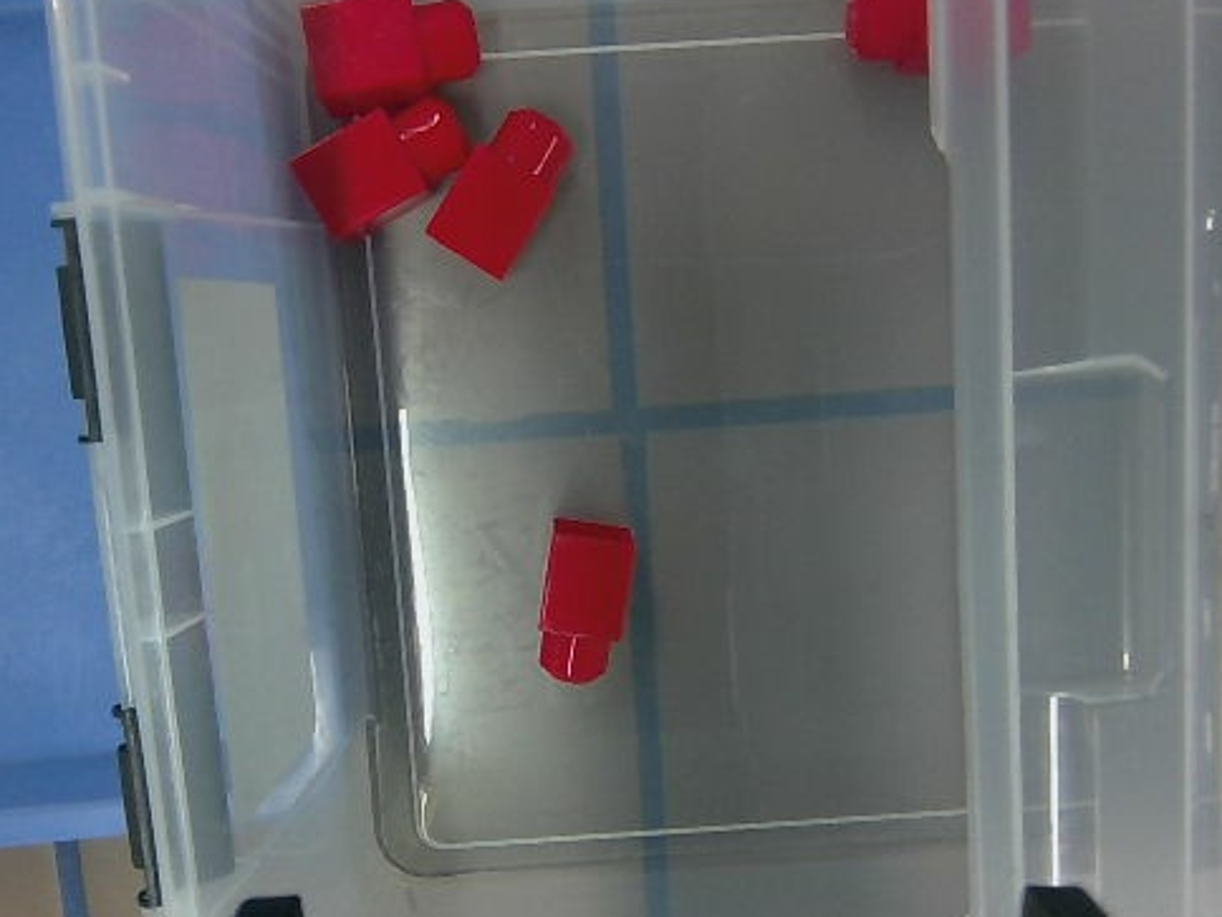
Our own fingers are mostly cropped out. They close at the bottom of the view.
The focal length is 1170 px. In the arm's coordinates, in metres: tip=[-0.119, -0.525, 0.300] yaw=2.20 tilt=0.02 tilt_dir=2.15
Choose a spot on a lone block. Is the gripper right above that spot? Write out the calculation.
Lone block: at (584, 602)
Where the gripper would land: (587, 573)
Offset right in the image ≈ -0.001 m
Offset up in the image ≈ -0.010 m
Image right, in the arm's axes = (cos(yaw), sin(yaw)) = (cos(2.20), sin(2.20)) = (-0.589, 0.808)
Image up, in the arm's axes = (-sin(yaw), cos(yaw)) = (-0.808, -0.589)
Move = offset right · image right + offset up · image up = -0.001 · (-0.589, 0.808) + (-0.010) · (-0.808, -0.589) = (0.009, 0.005) m
Goal = tip + move = (-0.119, -0.525) + (0.009, 0.005) = (-0.110, -0.520) m
Length of the move = √(0.009² + 0.005²) = 0.010 m
Lined up (within 0.02 m)? 0.010 < 0.02, so yes
